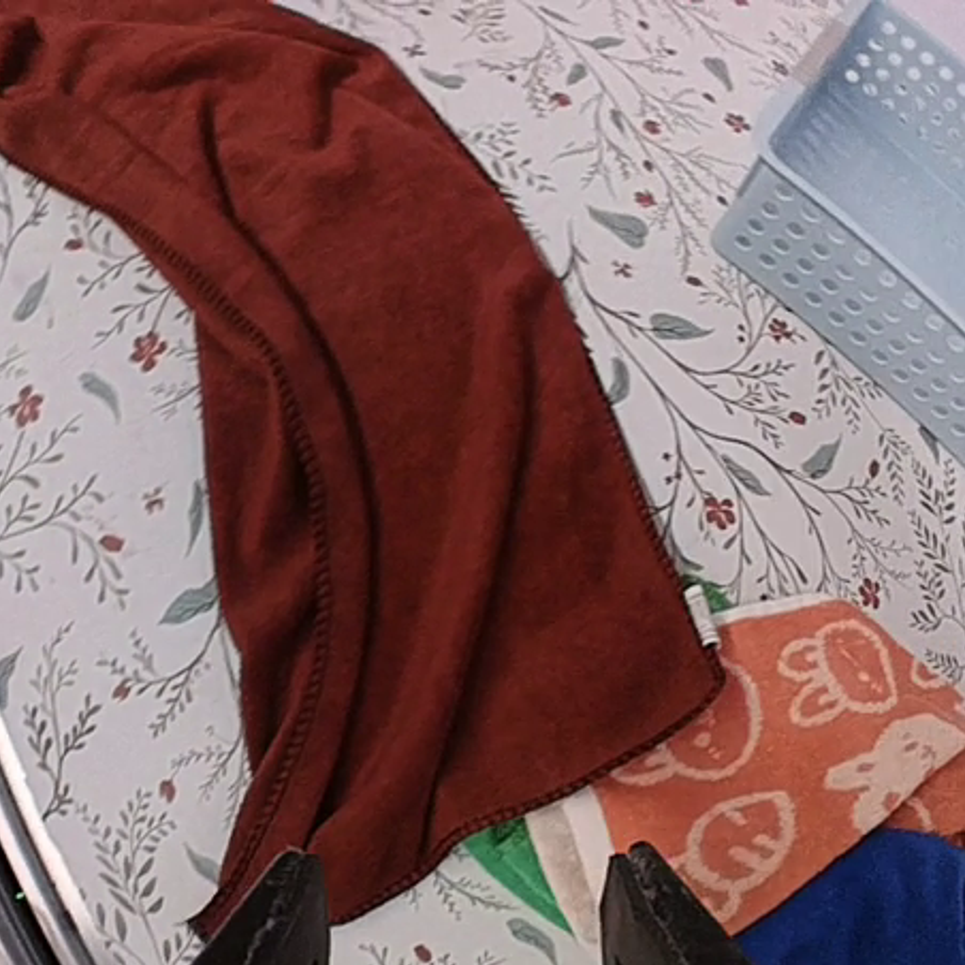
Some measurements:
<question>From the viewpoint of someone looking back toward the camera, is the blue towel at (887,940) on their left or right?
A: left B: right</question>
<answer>A</answer>
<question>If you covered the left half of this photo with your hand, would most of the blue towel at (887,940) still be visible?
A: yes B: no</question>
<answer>A</answer>
